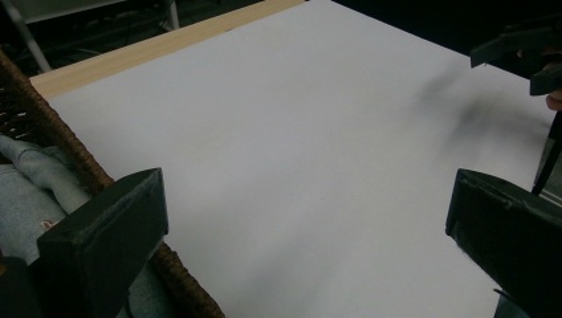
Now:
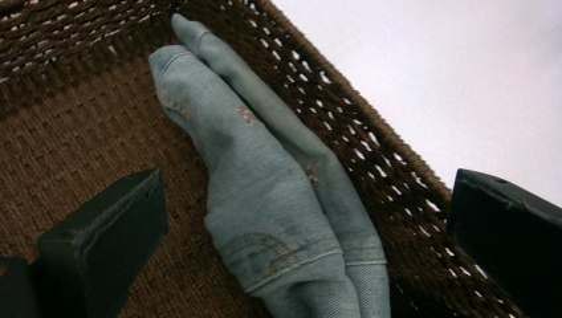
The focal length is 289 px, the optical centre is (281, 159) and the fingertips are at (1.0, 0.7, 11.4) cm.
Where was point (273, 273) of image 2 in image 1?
out of view
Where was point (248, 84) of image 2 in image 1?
[63, 193]
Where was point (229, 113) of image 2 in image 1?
[30, 227]
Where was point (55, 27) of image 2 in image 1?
out of view
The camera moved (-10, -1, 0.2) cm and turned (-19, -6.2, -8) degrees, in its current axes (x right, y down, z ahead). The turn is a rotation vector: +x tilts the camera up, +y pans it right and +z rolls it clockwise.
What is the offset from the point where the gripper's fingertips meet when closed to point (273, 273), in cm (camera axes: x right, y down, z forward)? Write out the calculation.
In image 1: out of view, so can't triangulate
Depth by eye ≈ 15.9 cm
Right of the camera = (x − centre x) × depth ÷ focal length = (273 − 281) × 15.9 ÷ 289 = -0.4 cm
Down from the camera = (y − centre y) × depth ÷ focal length = (273 − 159) × 15.9 ÷ 289 = 6.3 cm
From the fingertips = (right, down, depth) − fingertips = (-0.4, 6.3, 15.9) − (1.0, 0.7, 11.4) = (-1.4, 5.6, 4.5) cm
Would the fingertips close on that exact spot? no
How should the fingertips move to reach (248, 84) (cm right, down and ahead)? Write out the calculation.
In image 1: (63, 193)
Lens distortion: small
Corrected for the turn = (63, 193) rotated by (19, 6.2, 8) degrees = (107, 69)
Shift in x = 107 − 248 = -141 px
Pixels from centre = 107 − 281 = -174 px
Depth = (focal length × move right − pixels from centre × move ahead) ÷ shift = (289 × (-10) − (-174) × 0.2) ÷ (-141) = (-2890 − (-34.8)) ÷ (-141) = -2855.2 ÷ (-141) = 20.2 cm
Right of the camera = (x − centre x) × depth ÷ focal length = (248 − 281) × 20.2 ÷ 289 = -2.3 cm
Down from the camera = (y − centre y) × depth ÷ focal length = (84 − 159) × 20.2 ÷ 289 = -5.2 cm
From the fingertips = (right, down, depth) − fingertips = (-2.3, -5.2, 20.2) − (1.0, 0.7, 11.4) = (-3.3, -5.9, 8.8) cm
Would the fingertips close on that exact spot? no
